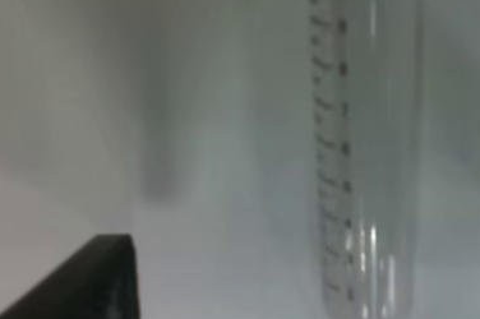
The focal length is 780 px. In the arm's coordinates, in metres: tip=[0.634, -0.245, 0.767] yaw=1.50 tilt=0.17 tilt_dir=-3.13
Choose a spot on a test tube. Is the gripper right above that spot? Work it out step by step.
Test tube: at (358, 103)
Going straight down, the gripper lands at: (338, 227)
Gap right in the picture ≈ 0.003 m
Gap up in the picture ≈ 0.023 m
Picture right, in the arm's axes = (cos(yaw), sin(yaw)) = (cos(1.50), sin(1.50)) = (0.071, 0.997)
Picture up, in the arm's axes = (-sin(yaw), cos(yaw)) = (-0.997, 0.071)
Move = gap right × picture right + gap up × picture up = 0.003 × (0.071, 0.997) + 0.023 × (-0.997, 0.071) = (-0.023, 0.005) m
New position = tip + move = (0.634, -0.245) + (-0.023, 0.005) = (0.611, -0.240) m
Length of the move = √((-0.023)² + 0.005²) = 0.024 m
Lined up (within 0.02 m)? 0.024 ≥ 0.02, so no
